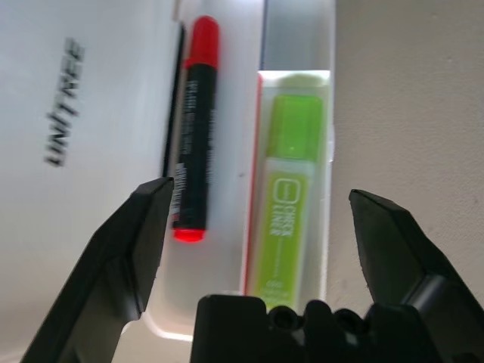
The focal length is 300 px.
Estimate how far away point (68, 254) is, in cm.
12.1
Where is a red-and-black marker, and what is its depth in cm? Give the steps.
Pixel: (194, 137)
Edges: (187, 242), (204, 16)
Span in pixels = √((204 − 187)² + (242 − 16)²) = 227 px
Real span ≈ 12.8 cm
Distance from the camera = focal length × real span ÷ span in pixels = 300 × 12.8 ÷ 227 = 16.9 cm
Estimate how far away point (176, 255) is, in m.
0.157
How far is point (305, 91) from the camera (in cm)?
15.7
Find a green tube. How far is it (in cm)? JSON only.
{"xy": [286, 199], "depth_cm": 14.3}
